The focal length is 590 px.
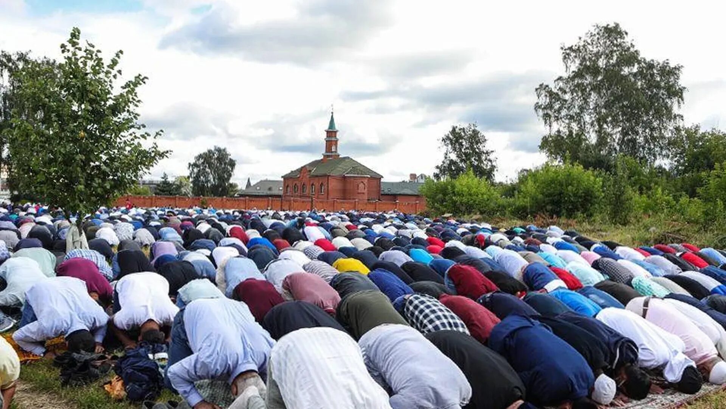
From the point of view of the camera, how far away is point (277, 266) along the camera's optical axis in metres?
8.24

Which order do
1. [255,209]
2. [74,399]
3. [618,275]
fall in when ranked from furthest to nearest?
[255,209] → [618,275] → [74,399]

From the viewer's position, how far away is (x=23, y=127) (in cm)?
1003

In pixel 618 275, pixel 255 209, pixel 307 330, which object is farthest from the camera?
pixel 255 209

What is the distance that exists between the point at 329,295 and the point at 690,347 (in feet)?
13.1

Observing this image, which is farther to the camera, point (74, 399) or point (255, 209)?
point (255, 209)

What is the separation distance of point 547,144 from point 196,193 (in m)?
41.7

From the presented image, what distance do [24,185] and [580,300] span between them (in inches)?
373

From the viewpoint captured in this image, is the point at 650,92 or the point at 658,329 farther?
the point at 650,92

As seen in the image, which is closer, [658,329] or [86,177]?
[658,329]

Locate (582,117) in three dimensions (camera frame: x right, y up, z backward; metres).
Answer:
(12.86, 5.11, -34.62)

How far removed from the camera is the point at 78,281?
21.5ft

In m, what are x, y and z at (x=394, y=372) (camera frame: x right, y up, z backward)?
(0.23, -1.22, -4.31)

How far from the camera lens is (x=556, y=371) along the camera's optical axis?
4.84m

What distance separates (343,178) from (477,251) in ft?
152

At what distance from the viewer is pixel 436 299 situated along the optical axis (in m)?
6.68

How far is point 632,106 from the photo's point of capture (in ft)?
108

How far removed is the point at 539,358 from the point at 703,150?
32834 mm

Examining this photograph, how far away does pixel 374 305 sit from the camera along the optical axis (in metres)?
5.61

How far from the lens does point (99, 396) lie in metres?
5.20

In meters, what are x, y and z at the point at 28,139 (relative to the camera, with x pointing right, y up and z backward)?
(-5.75, 1.11, -10.16)

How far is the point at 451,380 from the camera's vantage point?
13.9ft

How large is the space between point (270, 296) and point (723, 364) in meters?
4.88
